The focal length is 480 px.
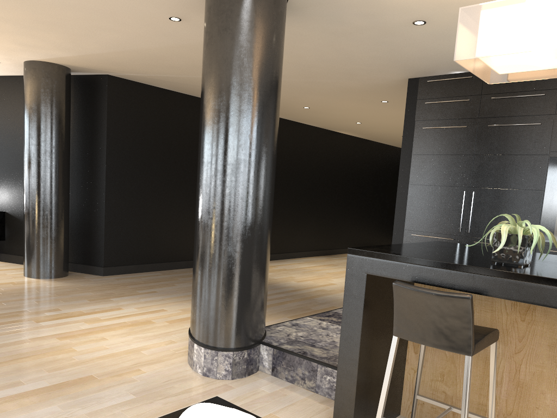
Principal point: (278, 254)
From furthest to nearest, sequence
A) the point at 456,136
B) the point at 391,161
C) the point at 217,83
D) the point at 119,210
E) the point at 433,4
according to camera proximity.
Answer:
the point at 391,161
the point at 119,210
the point at 456,136
the point at 433,4
the point at 217,83

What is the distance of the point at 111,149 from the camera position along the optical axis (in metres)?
6.59

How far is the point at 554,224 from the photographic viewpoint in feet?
17.1

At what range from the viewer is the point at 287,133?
366 inches

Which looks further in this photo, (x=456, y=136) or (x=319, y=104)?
(x=319, y=104)

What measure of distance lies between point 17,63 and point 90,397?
5.12 meters

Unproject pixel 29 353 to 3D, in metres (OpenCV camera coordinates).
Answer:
(-1.88, 0.74, 3.63)

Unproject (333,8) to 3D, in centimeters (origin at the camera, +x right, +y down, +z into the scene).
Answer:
(41, -186, 363)

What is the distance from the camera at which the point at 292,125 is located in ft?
30.7

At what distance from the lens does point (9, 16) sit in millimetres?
4341

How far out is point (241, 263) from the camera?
3.30 meters

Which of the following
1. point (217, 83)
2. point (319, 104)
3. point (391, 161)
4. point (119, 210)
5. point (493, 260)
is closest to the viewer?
point (493, 260)

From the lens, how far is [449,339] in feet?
6.99

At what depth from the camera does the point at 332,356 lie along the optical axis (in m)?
3.36

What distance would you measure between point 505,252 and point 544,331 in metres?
0.55

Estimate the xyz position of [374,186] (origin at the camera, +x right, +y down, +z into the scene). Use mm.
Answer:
(2409, -1707, 12049)

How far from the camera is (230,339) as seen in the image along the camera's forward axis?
336 centimetres

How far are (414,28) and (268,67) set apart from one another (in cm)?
150

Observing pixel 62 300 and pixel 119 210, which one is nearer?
pixel 62 300

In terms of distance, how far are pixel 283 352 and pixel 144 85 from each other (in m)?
5.01

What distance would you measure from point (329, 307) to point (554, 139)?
292cm

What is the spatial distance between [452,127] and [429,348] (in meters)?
3.21

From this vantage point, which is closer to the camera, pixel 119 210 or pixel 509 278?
pixel 509 278
